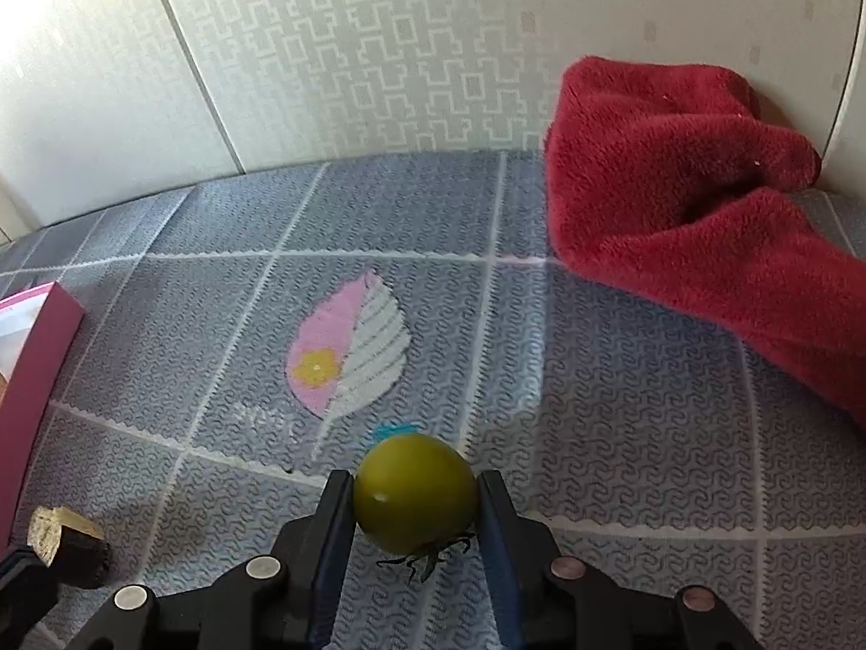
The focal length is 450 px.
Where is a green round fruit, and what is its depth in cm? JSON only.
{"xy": [413, 484], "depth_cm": 10.1}
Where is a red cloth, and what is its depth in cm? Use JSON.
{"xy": [668, 175], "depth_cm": 12.2}
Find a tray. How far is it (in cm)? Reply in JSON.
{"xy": [37, 336], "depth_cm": 18.1}
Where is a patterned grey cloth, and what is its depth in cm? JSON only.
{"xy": [672, 461], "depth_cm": 12.3}
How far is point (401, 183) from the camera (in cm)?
22.2
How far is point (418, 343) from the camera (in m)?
0.17
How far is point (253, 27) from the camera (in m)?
0.18
